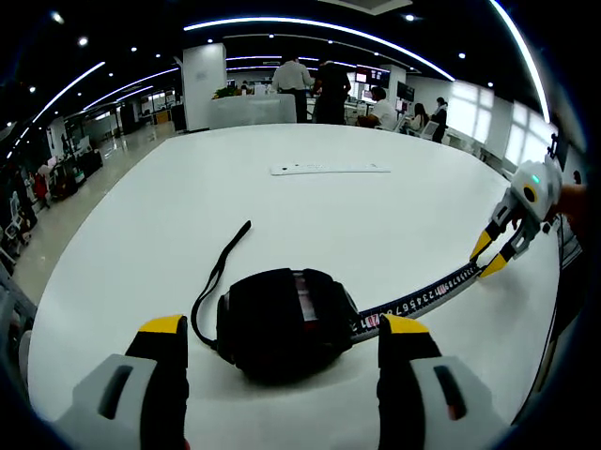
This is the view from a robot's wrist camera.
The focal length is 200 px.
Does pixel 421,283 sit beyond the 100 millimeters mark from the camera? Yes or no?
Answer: yes
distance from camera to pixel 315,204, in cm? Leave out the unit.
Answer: 30.3
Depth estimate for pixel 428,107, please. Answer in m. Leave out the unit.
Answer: 4.001
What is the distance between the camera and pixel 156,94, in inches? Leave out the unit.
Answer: 142.7
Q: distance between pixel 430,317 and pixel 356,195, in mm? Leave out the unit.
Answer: 237
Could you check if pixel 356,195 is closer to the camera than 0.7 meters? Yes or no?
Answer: yes
